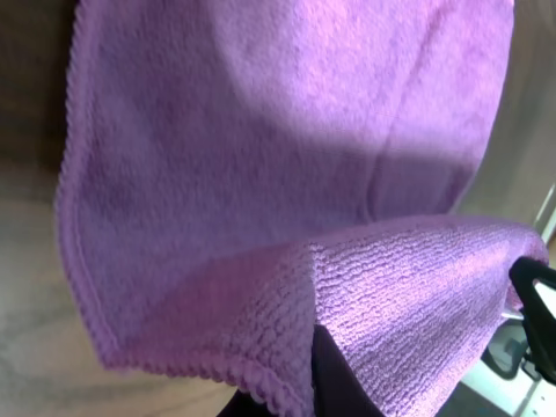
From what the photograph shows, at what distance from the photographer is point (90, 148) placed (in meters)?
0.095

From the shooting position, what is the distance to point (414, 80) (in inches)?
7.51

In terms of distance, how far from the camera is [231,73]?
0.116 m

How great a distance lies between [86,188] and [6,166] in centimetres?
1.7

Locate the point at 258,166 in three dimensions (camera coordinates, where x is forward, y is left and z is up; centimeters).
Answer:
(14.0, 0.7, 1.6)

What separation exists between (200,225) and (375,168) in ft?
0.352

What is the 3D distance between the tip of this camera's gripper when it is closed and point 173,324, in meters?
0.031

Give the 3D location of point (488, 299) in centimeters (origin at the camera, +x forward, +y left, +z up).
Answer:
(20.6, -11.8, -5.1)

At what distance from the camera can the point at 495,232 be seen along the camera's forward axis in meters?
0.220

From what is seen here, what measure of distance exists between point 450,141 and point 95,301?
232 mm

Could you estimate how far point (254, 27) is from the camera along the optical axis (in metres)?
0.115

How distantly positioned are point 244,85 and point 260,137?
2.0 centimetres

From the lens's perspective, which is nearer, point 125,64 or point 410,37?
point 125,64

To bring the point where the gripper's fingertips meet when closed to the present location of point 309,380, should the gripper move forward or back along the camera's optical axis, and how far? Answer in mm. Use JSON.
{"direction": "back", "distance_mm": 24}

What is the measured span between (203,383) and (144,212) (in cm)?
10.5

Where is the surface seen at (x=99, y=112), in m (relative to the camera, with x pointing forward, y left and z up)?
(0.094, 0.044, 0.023)

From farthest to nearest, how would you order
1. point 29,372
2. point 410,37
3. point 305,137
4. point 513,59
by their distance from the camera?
point 513,59 > point 410,37 > point 305,137 > point 29,372

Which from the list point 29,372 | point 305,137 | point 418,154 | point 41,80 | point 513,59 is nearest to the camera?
point 41,80

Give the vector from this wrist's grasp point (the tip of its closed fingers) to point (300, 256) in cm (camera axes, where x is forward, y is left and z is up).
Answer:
(1.5, -0.4, 2.0)

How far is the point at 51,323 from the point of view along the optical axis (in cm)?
11.3

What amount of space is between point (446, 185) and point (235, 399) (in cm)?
25.2

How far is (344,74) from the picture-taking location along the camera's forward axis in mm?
153

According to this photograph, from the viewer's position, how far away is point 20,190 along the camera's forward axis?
93 mm

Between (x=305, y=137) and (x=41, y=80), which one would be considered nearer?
(x=41, y=80)

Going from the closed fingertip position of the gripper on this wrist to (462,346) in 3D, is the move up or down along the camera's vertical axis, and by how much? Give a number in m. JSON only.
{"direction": "down", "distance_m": 0.033}

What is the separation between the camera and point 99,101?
0.305 ft

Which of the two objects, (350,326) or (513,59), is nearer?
(350,326)
